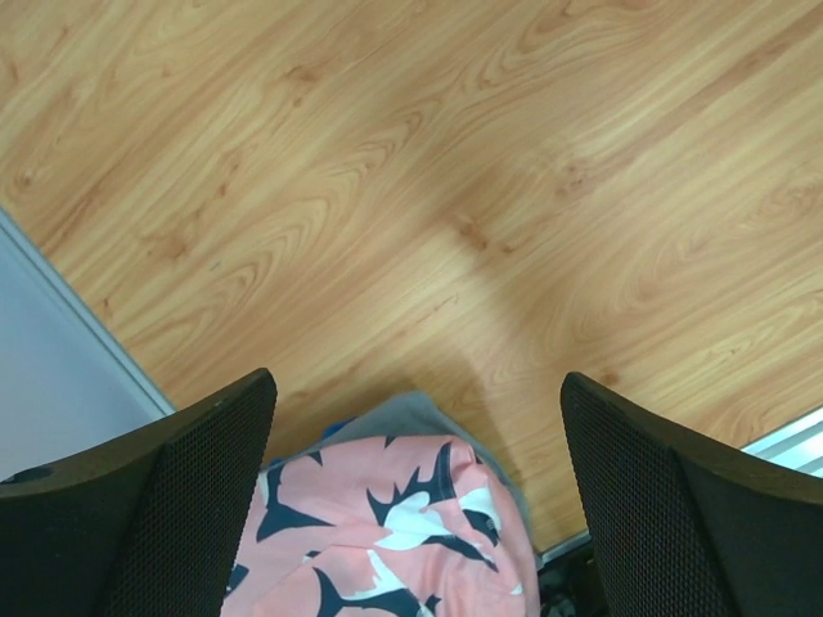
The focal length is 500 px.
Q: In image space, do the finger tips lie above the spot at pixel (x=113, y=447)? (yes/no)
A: Yes
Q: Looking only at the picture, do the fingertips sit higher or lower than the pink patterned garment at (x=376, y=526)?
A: Higher
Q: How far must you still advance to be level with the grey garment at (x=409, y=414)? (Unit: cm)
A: 11.7
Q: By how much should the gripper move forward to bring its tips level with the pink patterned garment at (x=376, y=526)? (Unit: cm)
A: 3.5
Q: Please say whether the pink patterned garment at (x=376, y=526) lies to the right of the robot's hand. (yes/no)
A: No
